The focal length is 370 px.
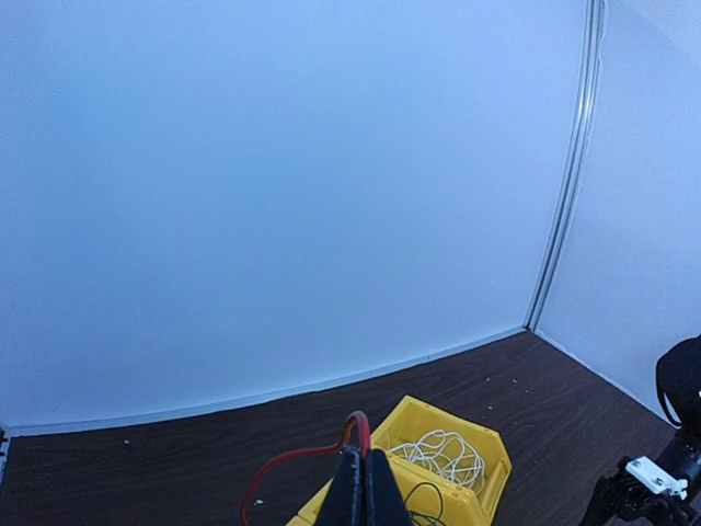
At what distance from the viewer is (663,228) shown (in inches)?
23.27

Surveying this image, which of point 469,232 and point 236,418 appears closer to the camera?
point 236,418

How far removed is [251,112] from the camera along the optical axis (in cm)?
41.3

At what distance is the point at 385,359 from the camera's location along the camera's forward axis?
69.6cm

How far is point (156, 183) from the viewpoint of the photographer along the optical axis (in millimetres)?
389

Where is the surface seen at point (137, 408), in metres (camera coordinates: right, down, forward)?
(-0.344, 0.207, 0.475)

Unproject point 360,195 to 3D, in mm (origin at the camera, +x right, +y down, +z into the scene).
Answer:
(1, -116, 536)

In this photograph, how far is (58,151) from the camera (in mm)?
310

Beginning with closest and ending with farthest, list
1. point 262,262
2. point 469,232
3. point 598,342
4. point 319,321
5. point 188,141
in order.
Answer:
point 188,141
point 262,262
point 319,321
point 469,232
point 598,342

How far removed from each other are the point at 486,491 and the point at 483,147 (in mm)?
554

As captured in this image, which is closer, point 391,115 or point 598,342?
point 391,115

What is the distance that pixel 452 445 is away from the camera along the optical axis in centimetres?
45.0

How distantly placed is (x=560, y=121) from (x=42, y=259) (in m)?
0.98

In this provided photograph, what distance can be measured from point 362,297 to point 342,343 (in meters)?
0.09

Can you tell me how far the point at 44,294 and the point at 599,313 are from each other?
1.06 m

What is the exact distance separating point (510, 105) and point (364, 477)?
27.98 inches

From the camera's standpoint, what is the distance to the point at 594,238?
74.9cm

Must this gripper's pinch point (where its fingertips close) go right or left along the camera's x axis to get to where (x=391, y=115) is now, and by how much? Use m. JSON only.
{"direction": "right", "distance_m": 0.045}

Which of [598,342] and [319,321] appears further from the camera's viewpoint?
[598,342]

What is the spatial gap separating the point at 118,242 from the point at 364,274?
1.212 ft

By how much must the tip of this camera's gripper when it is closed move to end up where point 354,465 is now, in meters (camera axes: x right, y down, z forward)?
(-0.002, -0.007, -0.012)

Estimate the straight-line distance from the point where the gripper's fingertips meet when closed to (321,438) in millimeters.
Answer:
445

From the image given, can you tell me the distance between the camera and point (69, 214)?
0.34 m

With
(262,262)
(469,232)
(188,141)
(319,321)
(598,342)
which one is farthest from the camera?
(598,342)

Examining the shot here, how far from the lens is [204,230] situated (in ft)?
1.45

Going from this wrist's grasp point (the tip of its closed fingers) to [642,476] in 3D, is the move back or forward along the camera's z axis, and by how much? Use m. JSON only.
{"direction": "forward", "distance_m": 0.085}

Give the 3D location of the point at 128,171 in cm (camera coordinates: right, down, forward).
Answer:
(-27.3, -12.1, 36.6)
